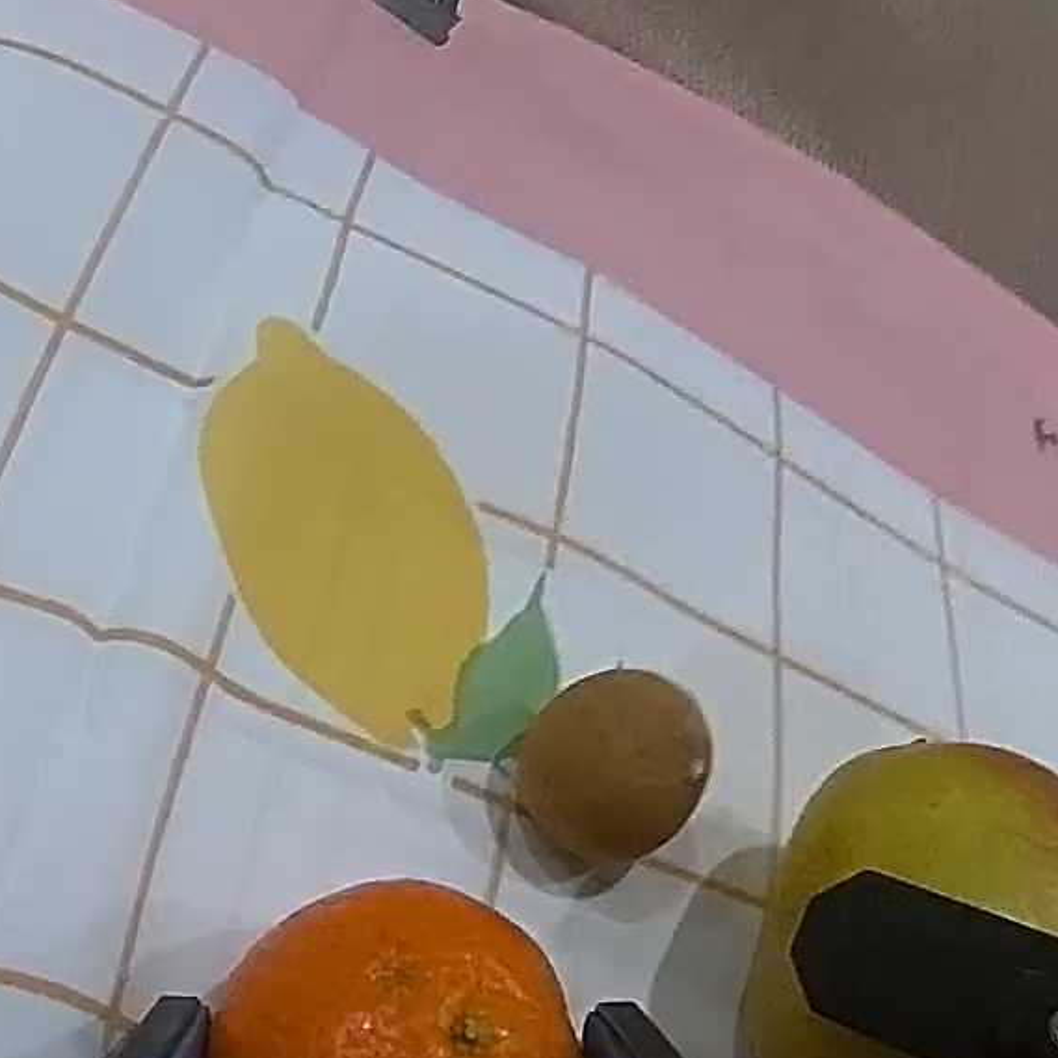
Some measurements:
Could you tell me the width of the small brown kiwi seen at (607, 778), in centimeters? 2.9 cm
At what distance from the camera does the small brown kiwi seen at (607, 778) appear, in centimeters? 18.8 cm
